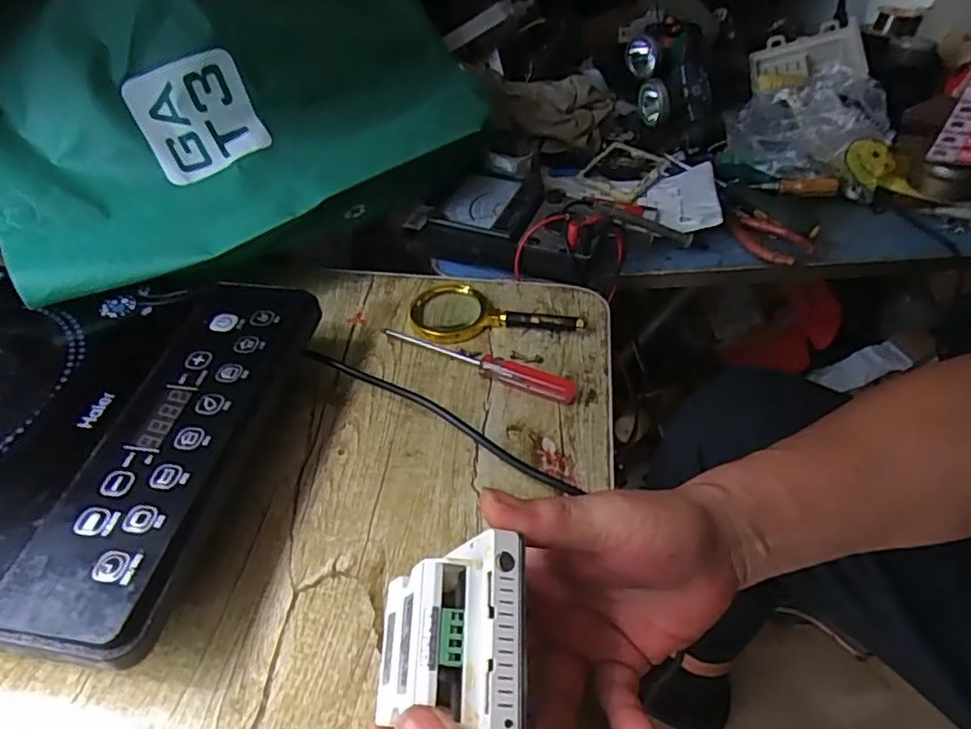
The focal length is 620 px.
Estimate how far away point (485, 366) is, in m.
0.492
